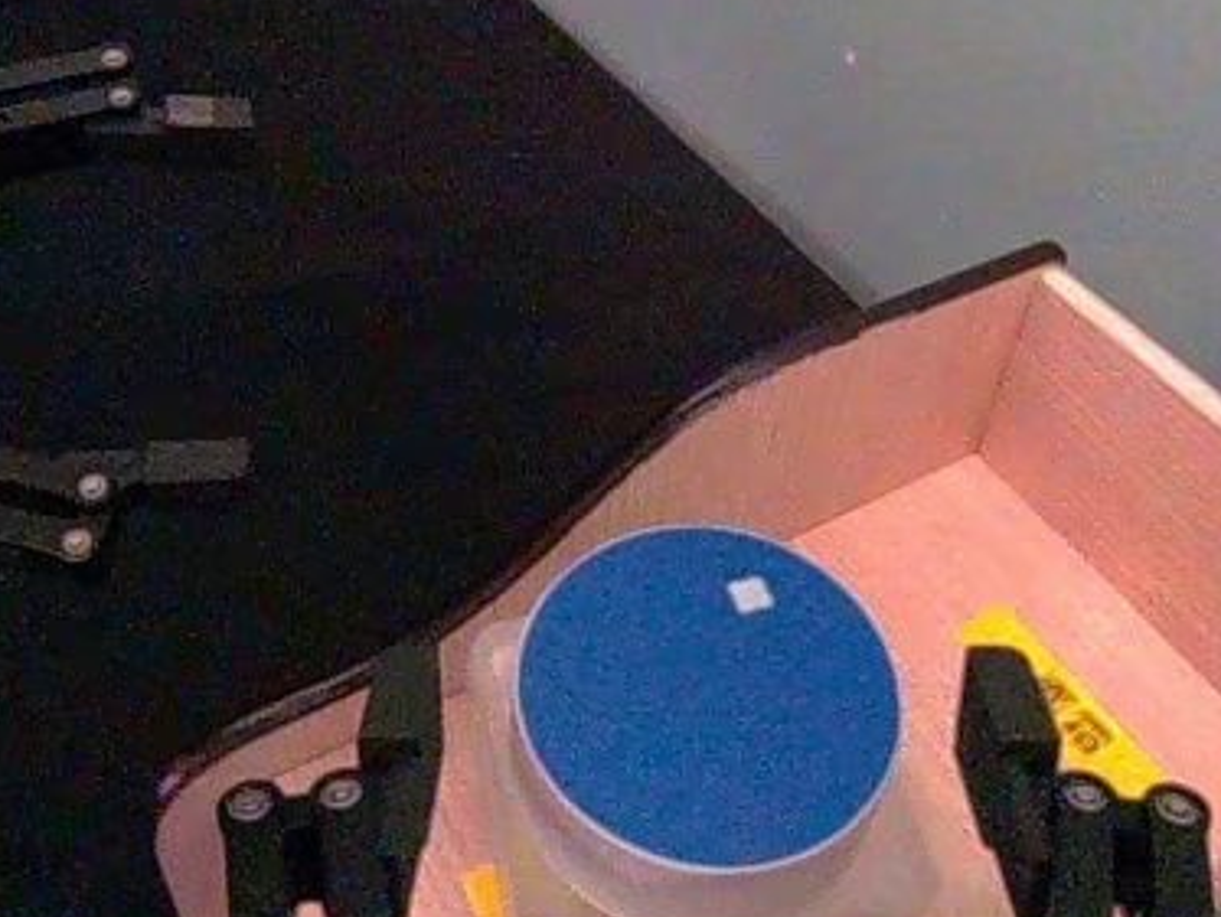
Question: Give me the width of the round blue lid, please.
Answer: My estimate is 46mm.

